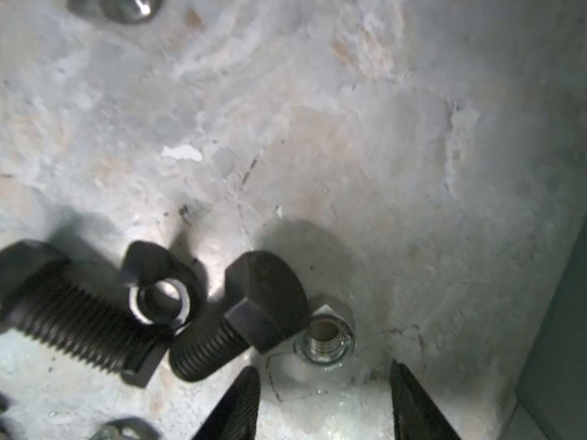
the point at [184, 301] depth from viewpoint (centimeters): 8.5
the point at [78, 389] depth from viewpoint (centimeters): 10.1
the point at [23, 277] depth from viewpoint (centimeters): 7.4
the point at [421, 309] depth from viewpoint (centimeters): 9.0
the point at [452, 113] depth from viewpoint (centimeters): 7.7
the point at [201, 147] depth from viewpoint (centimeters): 8.3
